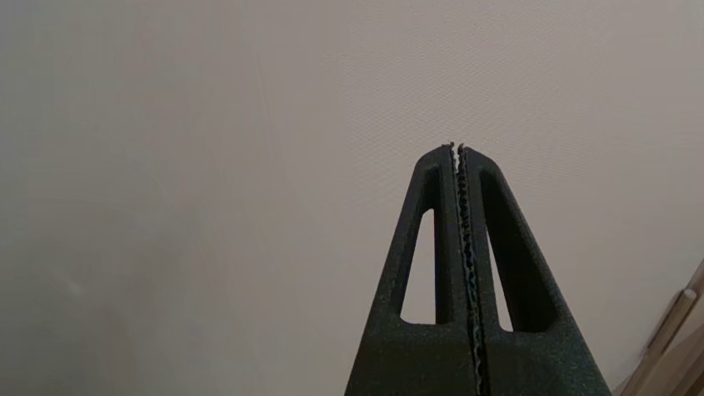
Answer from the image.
the surface at column 696, row 13 vs the surface at column 7, row 283 nearer: surface at column 696, row 13
estimated depth of the surface at column 570, row 288 (centimetres): 61.0
relative depth the surface at column 116, row 279 wrt the surface at column 67, row 197 (centimetres): 8.2
the surface at column 183, row 333 depth (from camera) (centimetres): 69.6
measured distance the surface at column 696, row 13 to the surface at column 67, row 197 (centimetres): 58.0
